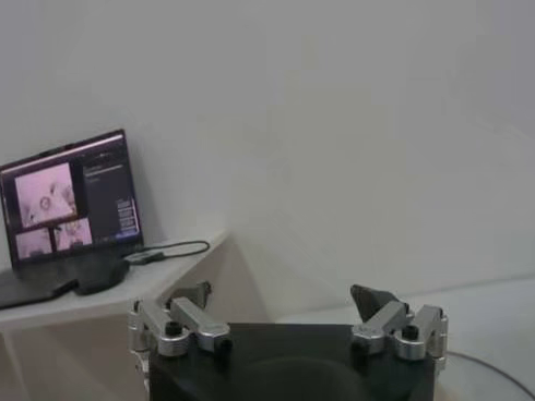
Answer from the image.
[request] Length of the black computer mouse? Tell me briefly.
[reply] Around 0.078 m long.
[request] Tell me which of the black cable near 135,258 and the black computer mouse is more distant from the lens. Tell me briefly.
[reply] Farther: the black cable
